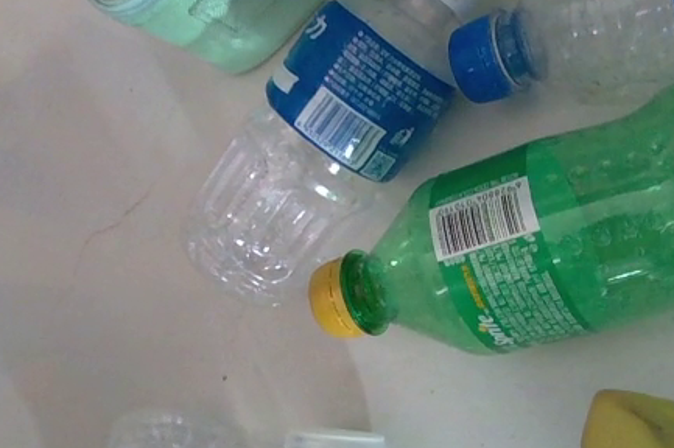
Which way, up or down in the image, would the blue-labelled bottle at x=347, y=100 have to slide to end up at the yellow cap at x=332, y=297?
[a] up
[b] down
b
Which horizontal direction, as seen in the wrist camera image, should the blue-labelled bottle at x=347, y=100 be moved so it's aligned with the gripper?
[a] right
[b] left
b
If the gripper travels 57 mm the way it's pointing, do its fingertips pass the point level with the yellow cap at x=332, y=297?
[a] No
[b] Yes
a
In this frame, does nudging the yellow cap at x=332, y=297 right put more distance between it and the gripper?
[a] No
[b] Yes
b
